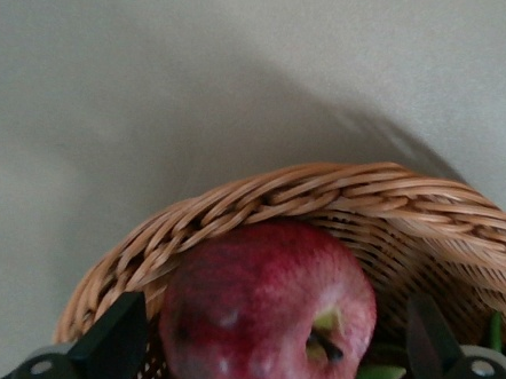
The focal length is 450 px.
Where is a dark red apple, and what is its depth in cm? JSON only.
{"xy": [267, 324], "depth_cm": 13.9}
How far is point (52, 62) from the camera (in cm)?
20.3
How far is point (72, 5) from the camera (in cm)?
19.6
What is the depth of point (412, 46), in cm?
21.1
